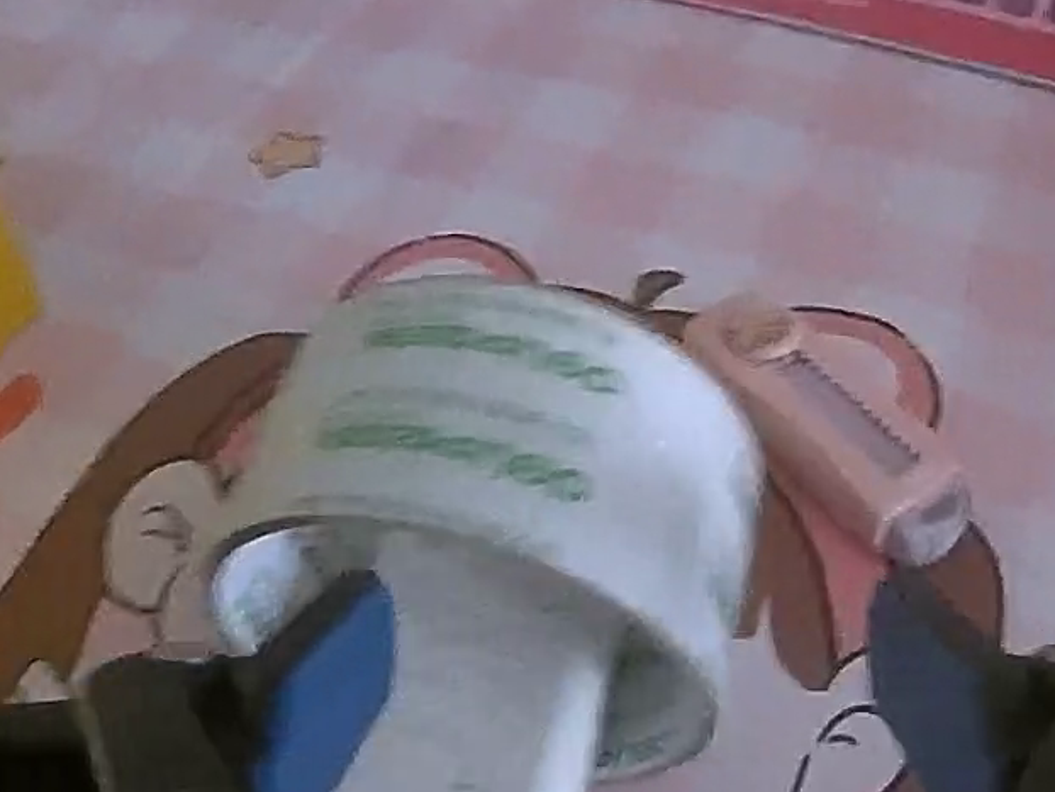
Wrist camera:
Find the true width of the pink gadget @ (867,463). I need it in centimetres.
2.1 cm or so.
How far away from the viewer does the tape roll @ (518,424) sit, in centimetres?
Its depth is about 15.9 cm.
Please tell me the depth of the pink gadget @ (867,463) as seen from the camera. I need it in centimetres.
It's 24.4 cm away.
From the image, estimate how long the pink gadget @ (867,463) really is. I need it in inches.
About 2.9 in.
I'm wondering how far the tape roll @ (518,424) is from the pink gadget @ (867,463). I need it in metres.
I get 0.106 m.
